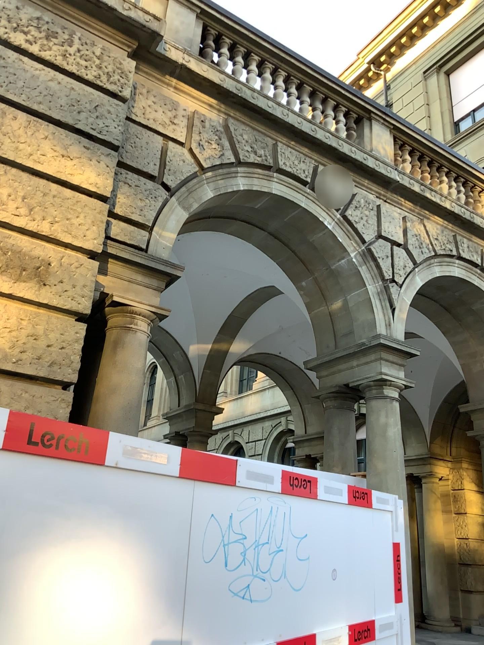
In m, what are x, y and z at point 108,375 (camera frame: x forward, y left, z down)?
(4.18, 1.03, 0.47)

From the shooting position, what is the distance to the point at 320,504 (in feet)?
12.8

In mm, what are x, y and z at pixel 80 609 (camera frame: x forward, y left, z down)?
(2152, 644, 1181)

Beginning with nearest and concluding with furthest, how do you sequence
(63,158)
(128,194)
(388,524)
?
(63,158), (128,194), (388,524)

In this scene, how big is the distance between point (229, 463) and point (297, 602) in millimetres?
1182

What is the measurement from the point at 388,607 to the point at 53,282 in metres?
3.98

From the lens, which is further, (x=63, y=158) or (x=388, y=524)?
(x=388, y=524)

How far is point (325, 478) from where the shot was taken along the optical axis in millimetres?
4008

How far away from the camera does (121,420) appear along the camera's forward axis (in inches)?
161

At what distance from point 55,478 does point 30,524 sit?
0.19 metres

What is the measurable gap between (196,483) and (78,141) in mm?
2890

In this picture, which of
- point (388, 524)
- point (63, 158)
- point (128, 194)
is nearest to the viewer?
point (63, 158)

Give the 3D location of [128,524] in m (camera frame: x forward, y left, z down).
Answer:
(2.44, 0.51, 0.95)

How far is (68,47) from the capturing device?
4.46 meters

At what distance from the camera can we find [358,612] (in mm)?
4184

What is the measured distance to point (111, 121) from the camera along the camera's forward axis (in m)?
4.57

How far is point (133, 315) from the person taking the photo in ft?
14.3

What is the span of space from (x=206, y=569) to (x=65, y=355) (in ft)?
5.63

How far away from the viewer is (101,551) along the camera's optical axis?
2279mm

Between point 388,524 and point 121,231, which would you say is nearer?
point 121,231

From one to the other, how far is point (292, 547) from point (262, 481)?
550 mm

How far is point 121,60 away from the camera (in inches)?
188
